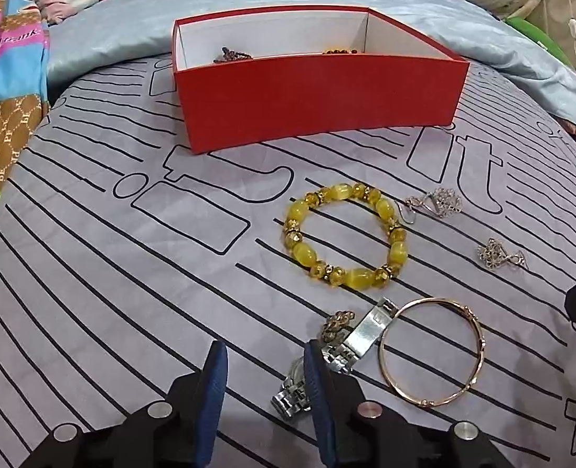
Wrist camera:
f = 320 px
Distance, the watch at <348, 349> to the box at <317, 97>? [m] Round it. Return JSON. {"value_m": 0.16}
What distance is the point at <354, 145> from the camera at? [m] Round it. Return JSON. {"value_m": 0.23}
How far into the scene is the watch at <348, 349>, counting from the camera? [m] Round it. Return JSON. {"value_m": 0.13}
